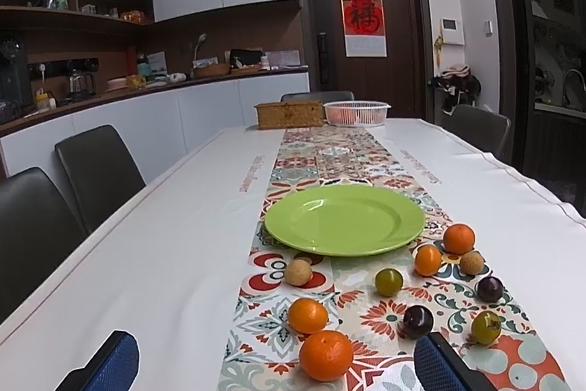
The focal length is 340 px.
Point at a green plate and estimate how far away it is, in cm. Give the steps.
Position in the image: (339, 221)
Opposite edges: (264, 220), (424, 220)
Size in the image = 424 - 264 = 160 px
Physical size ≈ 21.7 cm
Distance = focal length * physical size / size in the image = 340 * 21.7 / 160 = 46.1 cm
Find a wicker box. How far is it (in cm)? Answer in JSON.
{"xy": [275, 115], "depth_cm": 123.4}
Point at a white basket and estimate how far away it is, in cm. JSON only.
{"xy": [348, 113], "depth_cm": 118.3}
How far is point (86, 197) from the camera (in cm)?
102.4
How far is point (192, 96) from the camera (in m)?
2.105
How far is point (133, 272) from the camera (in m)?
0.408
